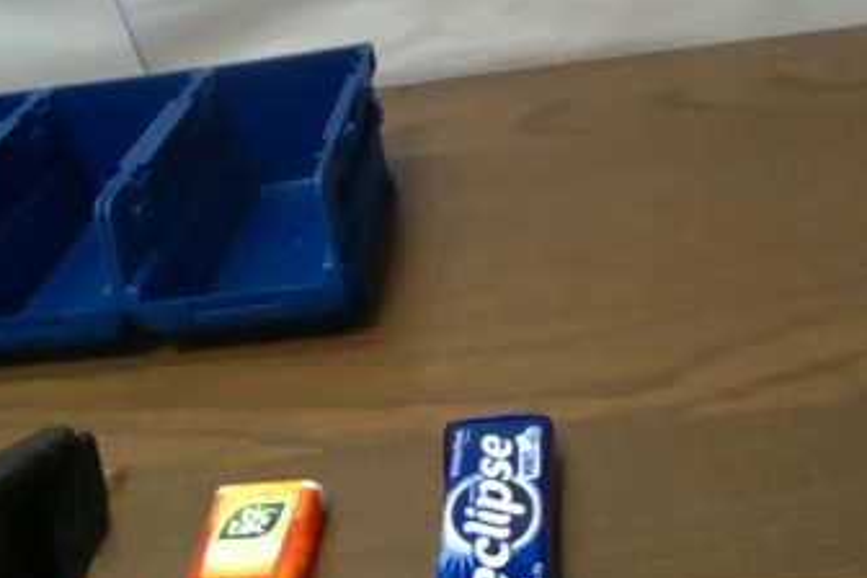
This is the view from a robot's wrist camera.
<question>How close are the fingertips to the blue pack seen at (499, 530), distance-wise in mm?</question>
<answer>172 millimetres</answer>
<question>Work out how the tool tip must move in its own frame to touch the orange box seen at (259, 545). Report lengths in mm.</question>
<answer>81 millimetres left, 160 millimetres down and 109 millimetres forward</answer>
